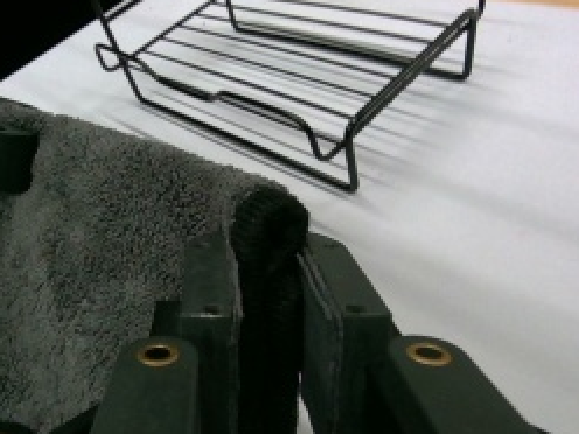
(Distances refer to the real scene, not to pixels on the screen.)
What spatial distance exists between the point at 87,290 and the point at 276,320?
0.081 metres

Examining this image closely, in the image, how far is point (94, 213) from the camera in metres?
0.150

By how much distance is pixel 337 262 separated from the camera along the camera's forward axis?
0.095m

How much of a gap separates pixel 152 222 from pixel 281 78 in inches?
9.90

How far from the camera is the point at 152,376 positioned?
6.1 cm

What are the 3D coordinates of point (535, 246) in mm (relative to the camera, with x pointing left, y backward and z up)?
(-102, -230, -13)

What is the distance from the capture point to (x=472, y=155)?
274mm

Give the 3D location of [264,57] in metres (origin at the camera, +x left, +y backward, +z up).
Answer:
(0.020, -0.383, 0.118)

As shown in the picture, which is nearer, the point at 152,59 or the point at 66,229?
the point at 66,229

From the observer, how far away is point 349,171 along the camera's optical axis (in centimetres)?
25.8

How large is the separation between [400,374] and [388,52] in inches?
12.46

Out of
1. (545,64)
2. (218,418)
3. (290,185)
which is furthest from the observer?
(545,64)

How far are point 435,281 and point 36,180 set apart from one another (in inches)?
6.52

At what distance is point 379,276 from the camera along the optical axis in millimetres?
232

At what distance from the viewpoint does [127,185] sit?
0.145 m

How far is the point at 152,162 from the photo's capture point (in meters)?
0.132

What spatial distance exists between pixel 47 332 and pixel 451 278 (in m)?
0.163

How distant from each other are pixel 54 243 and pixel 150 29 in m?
0.357

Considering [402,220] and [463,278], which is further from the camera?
[402,220]

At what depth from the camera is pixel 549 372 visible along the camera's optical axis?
0.192m

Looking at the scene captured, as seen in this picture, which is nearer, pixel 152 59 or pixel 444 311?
pixel 444 311

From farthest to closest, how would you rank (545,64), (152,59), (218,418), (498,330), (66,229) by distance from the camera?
(152,59) > (545,64) > (498,330) > (66,229) > (218,418)

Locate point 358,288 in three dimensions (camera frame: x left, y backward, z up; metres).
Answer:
(-0.011, -0.084, -0.012)
